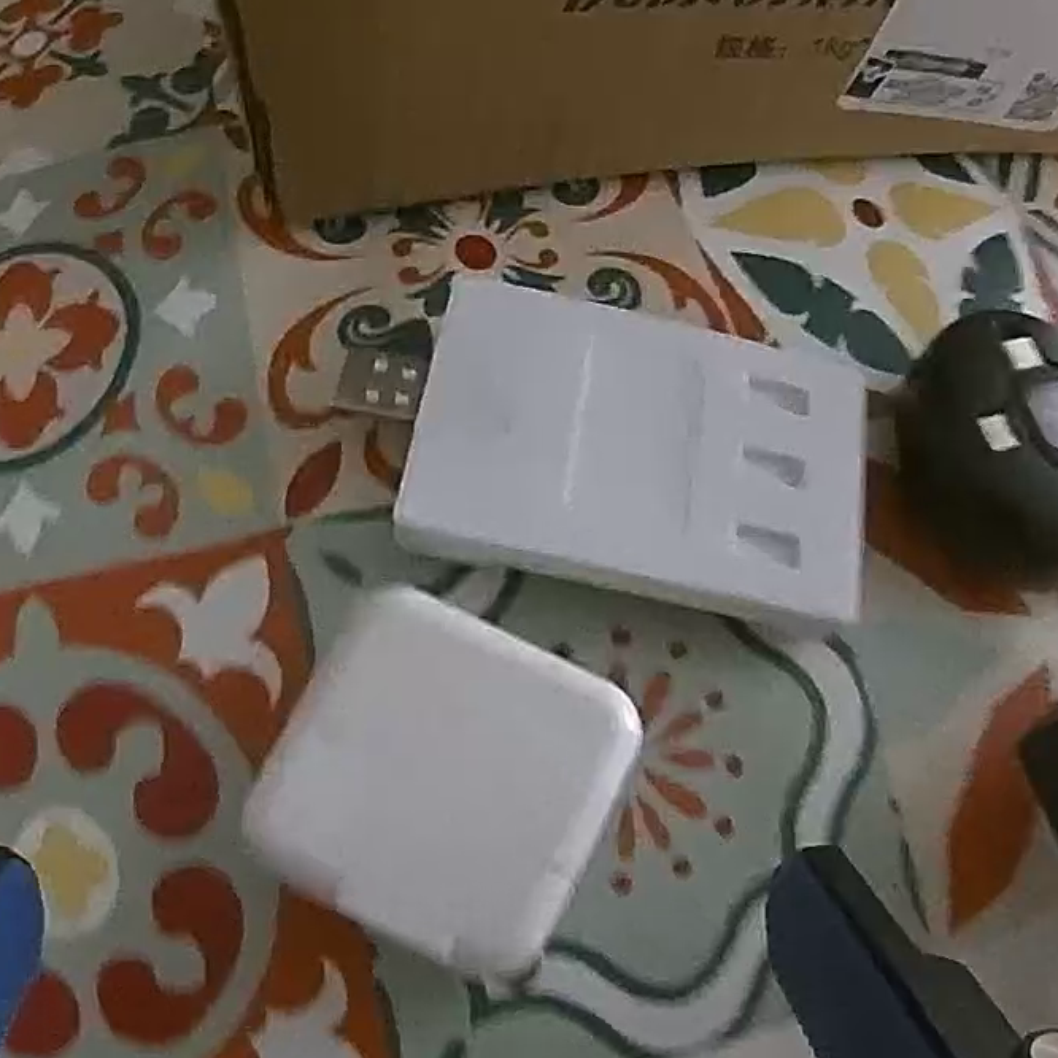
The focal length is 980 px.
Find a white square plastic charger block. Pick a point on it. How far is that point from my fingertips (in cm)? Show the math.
Where the fingertips would meet: at (402, 845), depth ≈ 13.1 cm
White square plastic charger block: at (445, 776), depth ≈ 12.6 cm
Forward = object depth - fingertip depth = 12.6 - 13.1 = -0.5 cm
Right of the fingertips ≈ 0.6 cm
Down from the fingertips ≈ -1.1 cm
Distance = sqrt(forward^2 + right^2 + down^2) = sqrt((-0.5)^2 + 0.6^2 + (-1.1)^2) = 1.3 cm
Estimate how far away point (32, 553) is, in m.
0.17
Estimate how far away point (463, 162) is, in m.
0.17
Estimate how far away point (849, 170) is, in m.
0.20
